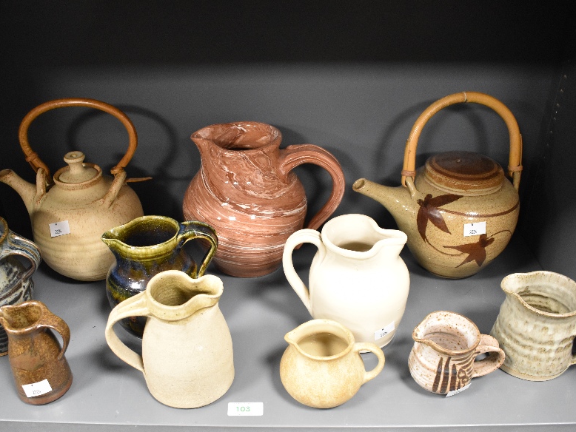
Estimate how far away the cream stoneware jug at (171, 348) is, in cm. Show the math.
Edges: (172, 269), (172, 407)
Physical span ≈ 21.6 cm
Span in the image = 407 − 269 = 138 px
Focal length ≈ 530 px
Depth = focal length × physical span ÷ span in the image = 530 × 21.6 ÷ 138 = 83.0 cm
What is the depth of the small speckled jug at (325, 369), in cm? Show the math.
Edges: (280, 363), (384, 363)
Physical span ≈ 16.7 cm
Span in the image = 384 − 280 = 104 px
Depth = focal length × physical span ÷ span in the image = 530 × 16.7 ÷ 104 = 85.1 cm
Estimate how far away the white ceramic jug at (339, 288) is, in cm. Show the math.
Edges: (357, 213), (358, 341)
Physical span ≈ 22.0 cm
Span in the image = √((358 − 357)² + (341 − 213)²) = 128 px
Depth = focal length × physical span ÷ span in the image = 530 × 22.0 ÷ 128 = 91.1 cm
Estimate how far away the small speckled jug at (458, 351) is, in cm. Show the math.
Edges: (419, 385), (495, 338)
Physical span ≈ 14.7 cm
Span in the image = √((495 − 419)² + (385 − 338)²) = 89 px
Depth = focal length × physical span ÷ span in the image = 530 × 14.7 ÷ 89 = 87.5 cm
